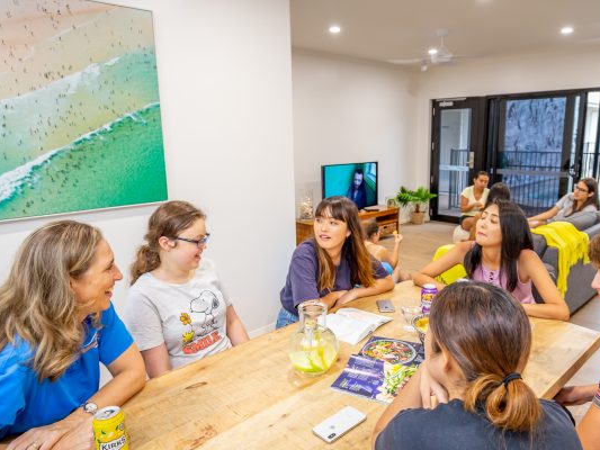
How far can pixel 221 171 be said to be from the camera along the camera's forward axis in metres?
2.82

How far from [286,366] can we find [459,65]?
6324mm

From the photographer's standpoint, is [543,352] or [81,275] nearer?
[81,275]

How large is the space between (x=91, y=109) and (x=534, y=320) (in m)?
2.24

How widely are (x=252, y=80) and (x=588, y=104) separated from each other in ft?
15.5

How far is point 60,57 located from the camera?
2.17m

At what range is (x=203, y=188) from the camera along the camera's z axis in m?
2.75

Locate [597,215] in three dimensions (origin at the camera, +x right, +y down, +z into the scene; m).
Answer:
(2.79, -0.09, 3.93)

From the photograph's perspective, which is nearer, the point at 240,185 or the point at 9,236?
the point at 9,236

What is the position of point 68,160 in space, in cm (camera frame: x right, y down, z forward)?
(-110, -31, 224)

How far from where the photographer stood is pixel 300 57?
544 centimetres

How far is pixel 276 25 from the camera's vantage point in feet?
9.68

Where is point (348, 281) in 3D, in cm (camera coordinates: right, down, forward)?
(24, 27, 212)

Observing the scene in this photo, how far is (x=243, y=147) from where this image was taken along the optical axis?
2900mm

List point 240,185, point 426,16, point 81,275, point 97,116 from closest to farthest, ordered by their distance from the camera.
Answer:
point 81,275 → point 97,116 → point 240,185 → point 426,16

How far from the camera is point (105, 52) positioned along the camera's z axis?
89.7 inches

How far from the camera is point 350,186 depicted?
6109 millimetres

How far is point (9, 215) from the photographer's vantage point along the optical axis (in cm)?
213

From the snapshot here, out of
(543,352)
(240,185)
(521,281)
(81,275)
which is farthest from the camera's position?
(240,185)

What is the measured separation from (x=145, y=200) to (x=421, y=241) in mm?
4310

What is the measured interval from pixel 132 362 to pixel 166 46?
1.80 m

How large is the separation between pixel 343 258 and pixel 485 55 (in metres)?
4.86

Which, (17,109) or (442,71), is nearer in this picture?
(17,109)
